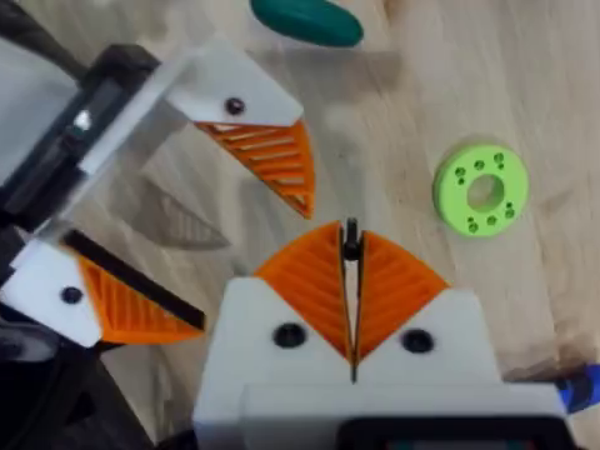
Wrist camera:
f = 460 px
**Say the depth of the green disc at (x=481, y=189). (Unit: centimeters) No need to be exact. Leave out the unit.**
43

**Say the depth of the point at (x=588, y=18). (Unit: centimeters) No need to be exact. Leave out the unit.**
39

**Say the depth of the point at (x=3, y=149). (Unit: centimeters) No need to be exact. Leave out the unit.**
19

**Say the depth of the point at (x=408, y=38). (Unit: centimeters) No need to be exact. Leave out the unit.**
38

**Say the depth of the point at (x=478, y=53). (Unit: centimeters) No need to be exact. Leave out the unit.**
39

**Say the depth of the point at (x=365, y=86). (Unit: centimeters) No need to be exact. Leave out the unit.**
39

